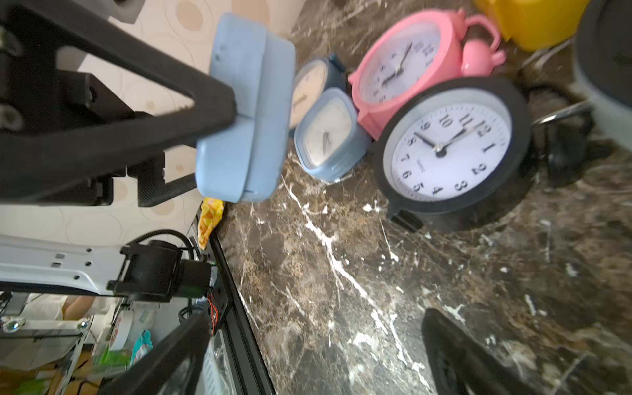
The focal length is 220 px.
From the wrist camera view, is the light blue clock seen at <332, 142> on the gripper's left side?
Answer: no
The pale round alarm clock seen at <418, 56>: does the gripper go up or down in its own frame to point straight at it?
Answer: up
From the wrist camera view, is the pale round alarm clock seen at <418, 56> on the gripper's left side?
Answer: no
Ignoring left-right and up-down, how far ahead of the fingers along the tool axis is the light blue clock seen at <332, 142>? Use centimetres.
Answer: 20.1 cm
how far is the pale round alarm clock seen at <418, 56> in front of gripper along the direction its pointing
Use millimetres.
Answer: 195 mm
